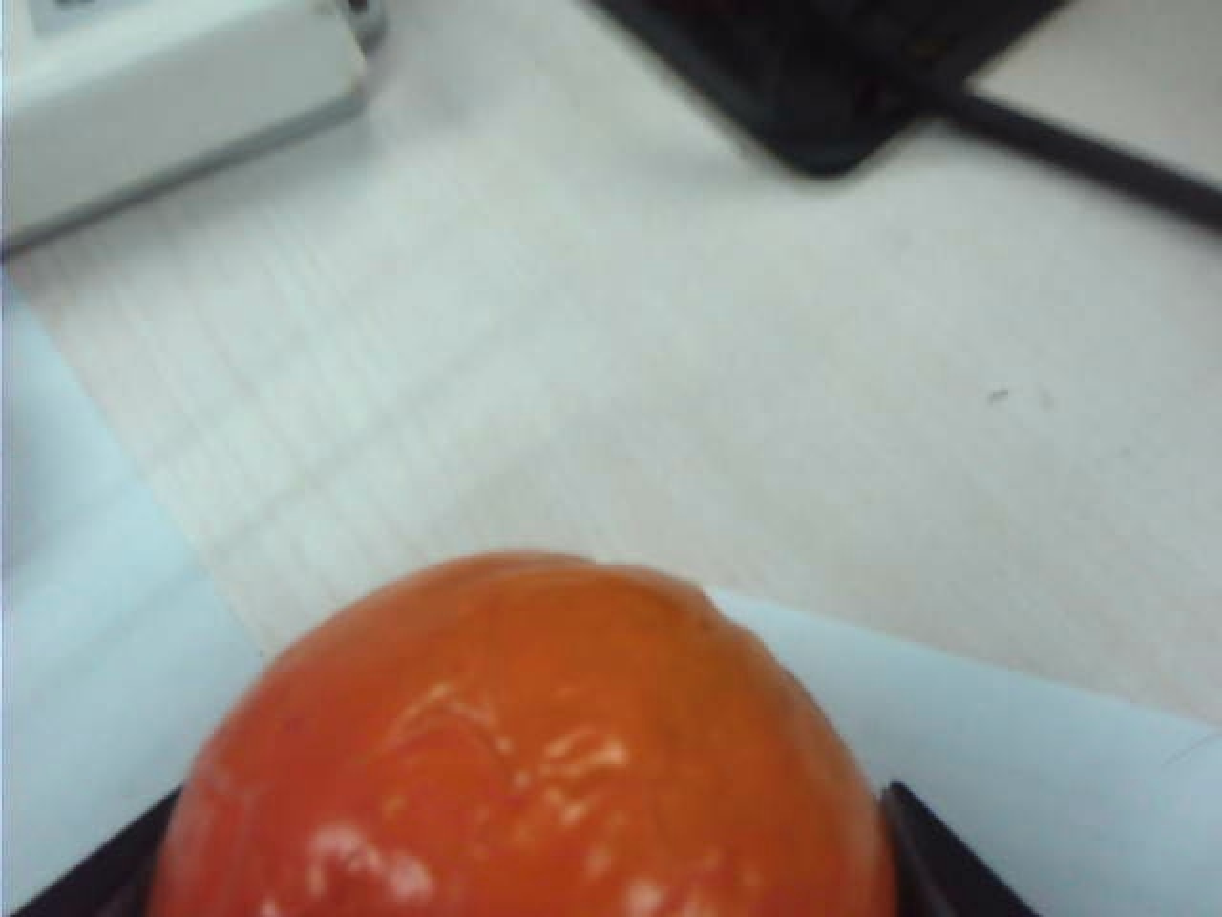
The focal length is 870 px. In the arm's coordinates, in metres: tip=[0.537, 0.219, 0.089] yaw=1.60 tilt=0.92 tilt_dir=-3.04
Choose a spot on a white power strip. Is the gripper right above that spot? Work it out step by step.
White power strip: at (128, 94)
Spot straight below the gripper: (541, 793)
Offset right in the picture ~ -0.086 m
Offset up in the picture ~ 0.119 m
Picture right, in the arm's axes = (cos(yaw), sin(yaw)) = (cos(1.60), sin(1.60)) = (-0.029, 1.000)
Picture up, in the arm's axes = (-sin(yaw), cos(yaw)) = (-1.000, -0.029)
Move = offset right * picture right + offset up * picture up = -0.086 * (-0.029, 1.000) + 0.119 * (-1.000, -0.029) = (-0.117, -0.089) m
Goal = tip + move = (0.537, 0.219) + (-0.117, -0.089) = (0.420, 0.130) m
Length of the move = sqrt((-0.117)**2 + (-0.089)**2) = 0.147 m
Lined up (within 0.02 m)? 0.147 >= 0.02, so no
